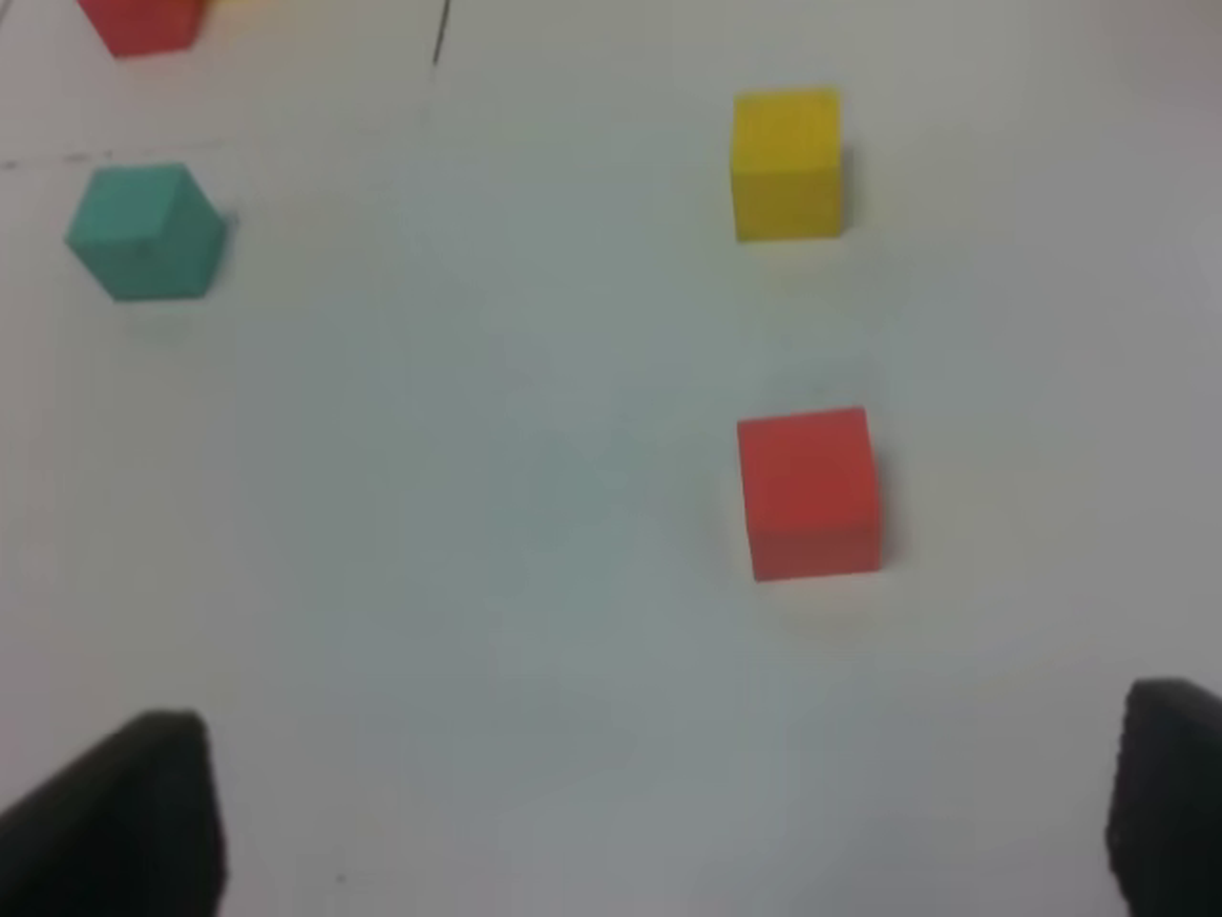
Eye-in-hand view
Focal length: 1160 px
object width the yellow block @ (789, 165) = 4 cm.
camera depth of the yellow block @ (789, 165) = 42 cm.
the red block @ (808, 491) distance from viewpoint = 35 cm.
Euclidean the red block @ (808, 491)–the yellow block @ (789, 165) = 14 cm.
